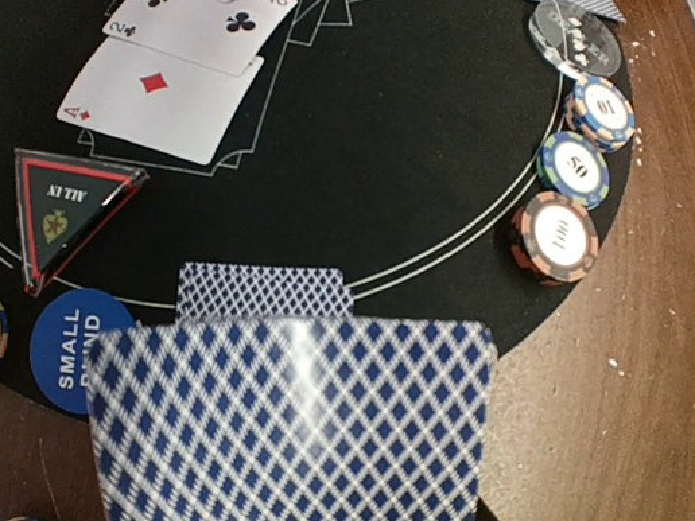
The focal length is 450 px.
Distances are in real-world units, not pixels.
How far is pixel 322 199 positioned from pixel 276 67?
0.070 metres

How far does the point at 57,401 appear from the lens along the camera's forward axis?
14.2 centimetres

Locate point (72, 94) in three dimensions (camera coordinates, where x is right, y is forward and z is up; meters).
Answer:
(-0.131, 0.179, 0.080)

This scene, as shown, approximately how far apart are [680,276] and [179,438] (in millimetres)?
251

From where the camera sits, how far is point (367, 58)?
20.4 cm

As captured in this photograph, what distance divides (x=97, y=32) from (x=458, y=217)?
0.203 metres

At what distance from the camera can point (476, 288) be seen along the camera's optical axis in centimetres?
17.9

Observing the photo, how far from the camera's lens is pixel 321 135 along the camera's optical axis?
0.620 ft

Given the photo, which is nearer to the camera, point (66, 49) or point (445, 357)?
point (445, 357)

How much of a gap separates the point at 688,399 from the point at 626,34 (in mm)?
237

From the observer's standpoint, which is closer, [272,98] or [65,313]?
[65,313]

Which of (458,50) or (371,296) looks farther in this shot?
(458,50)

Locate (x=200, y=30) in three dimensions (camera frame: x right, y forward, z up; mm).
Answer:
(-71, 194, 113)

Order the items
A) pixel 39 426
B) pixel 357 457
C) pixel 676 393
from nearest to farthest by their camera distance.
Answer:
pixel 357 457 < pixel 39 426 < pixel 676 393

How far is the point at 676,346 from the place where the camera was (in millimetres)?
189

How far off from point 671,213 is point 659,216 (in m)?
0.012

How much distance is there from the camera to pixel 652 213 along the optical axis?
208 mm

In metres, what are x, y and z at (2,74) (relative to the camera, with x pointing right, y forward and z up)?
(-0.183, 0.179, 0.101)

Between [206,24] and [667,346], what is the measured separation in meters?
0.280

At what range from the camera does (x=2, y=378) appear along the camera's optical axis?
5.66 inches

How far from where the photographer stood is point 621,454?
17.1 cm

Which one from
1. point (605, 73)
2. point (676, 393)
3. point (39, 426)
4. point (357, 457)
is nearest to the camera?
point (357, 457)

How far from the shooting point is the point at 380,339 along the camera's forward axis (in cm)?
6.2
